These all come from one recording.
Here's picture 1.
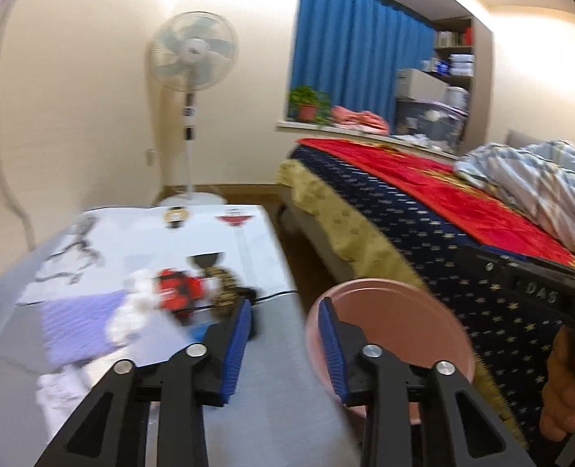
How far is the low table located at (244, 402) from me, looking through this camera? around 19.7cm
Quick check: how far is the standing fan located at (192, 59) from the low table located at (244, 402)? around 125.4cm
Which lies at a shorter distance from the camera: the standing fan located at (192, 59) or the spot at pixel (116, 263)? the spot at pixel (116, 263)
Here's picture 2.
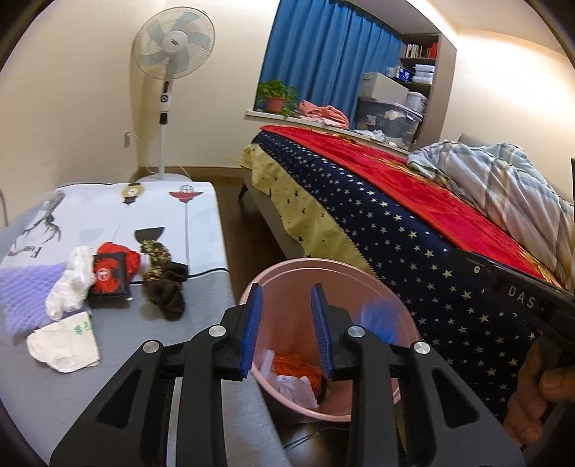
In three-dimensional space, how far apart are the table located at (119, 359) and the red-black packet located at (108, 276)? around 10.0cm
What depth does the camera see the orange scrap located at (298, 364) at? around 42.7cm
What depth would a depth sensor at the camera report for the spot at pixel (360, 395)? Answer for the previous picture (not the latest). around 6.0cm
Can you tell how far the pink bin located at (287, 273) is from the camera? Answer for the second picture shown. around 33.2cm
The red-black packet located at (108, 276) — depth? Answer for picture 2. around 19.4cm
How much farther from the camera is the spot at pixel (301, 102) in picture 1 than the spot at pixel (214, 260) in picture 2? 133.1cm
